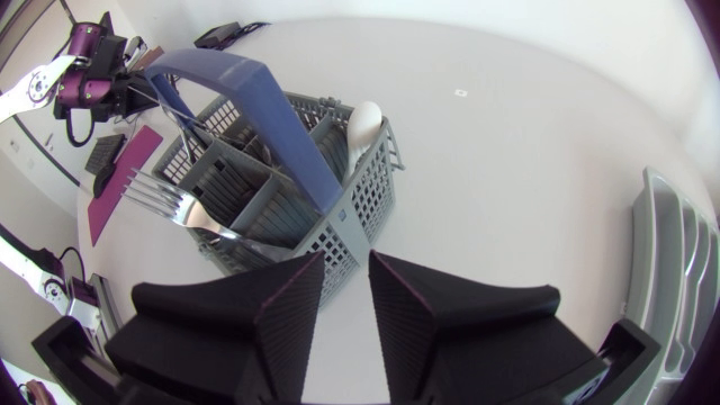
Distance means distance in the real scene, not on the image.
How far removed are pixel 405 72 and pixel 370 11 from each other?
34.0cm

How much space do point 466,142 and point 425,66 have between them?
218 millimetres

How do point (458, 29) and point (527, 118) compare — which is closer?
point (527, 118)

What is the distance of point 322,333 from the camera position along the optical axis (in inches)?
10.45

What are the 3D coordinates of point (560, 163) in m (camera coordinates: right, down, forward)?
(0.336, -0.041, 0.304)

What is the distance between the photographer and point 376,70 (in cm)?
49.4

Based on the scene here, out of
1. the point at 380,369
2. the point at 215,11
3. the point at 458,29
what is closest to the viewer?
the point at 380,369

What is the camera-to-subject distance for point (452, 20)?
1.825 feet

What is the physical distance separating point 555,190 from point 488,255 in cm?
15.6

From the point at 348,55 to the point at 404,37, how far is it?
157 mm

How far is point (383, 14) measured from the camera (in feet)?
2.06

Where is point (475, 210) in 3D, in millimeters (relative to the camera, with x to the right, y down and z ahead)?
(162, 28, 302)

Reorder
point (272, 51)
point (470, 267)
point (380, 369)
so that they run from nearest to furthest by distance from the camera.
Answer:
point (380, 369)
point (470, 267)
point (272, 51)

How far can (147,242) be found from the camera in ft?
1.26

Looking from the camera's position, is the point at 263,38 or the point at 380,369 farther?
the point at 263,38

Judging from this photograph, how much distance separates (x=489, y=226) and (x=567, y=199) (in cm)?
14.7

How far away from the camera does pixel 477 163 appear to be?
33.7 cm

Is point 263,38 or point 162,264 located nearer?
point 162,264

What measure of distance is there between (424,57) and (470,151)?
0.28 meters

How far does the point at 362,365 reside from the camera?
0.23 meters

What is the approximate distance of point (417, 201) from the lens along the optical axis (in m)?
0.33

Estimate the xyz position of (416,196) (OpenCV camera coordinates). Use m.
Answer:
(0.089, 0.009, 0.330)

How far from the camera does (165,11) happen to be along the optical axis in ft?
2.04
